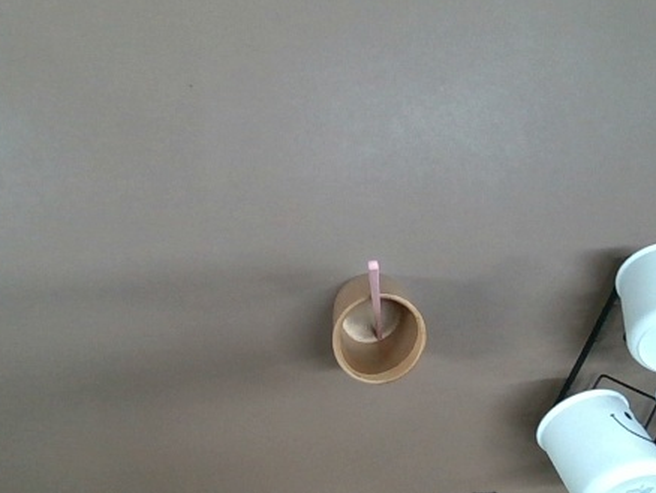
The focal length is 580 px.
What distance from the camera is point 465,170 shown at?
2.001ft

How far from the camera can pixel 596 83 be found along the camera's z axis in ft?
1.954

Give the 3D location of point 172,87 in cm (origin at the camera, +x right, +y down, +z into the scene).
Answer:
(-15.9, -16.2, 60.9)

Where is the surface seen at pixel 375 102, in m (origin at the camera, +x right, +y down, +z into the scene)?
(0.048, -0.146, 0.605)

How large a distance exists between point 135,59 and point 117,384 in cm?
35.0

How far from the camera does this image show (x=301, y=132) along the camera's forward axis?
0.610 m

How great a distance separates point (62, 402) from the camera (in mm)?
652

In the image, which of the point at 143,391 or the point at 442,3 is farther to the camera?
the point at 143,391

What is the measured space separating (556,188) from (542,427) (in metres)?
0.247

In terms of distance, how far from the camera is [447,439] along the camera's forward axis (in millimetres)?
645

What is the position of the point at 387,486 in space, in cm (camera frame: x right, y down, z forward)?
(6.9, 27.9, 65.3)

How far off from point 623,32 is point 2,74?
632 millimetres

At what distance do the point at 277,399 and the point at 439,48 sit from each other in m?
0.410

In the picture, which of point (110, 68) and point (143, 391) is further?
point (143, 391)

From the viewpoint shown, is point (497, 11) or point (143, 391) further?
point (143, 391)

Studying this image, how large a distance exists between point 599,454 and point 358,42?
45.4 centimetres

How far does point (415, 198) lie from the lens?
2.017 ft

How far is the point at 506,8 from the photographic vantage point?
589 mm

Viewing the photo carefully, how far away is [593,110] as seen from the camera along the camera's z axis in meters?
0.599

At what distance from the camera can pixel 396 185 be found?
2.014ft

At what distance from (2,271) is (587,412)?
62.2 cm
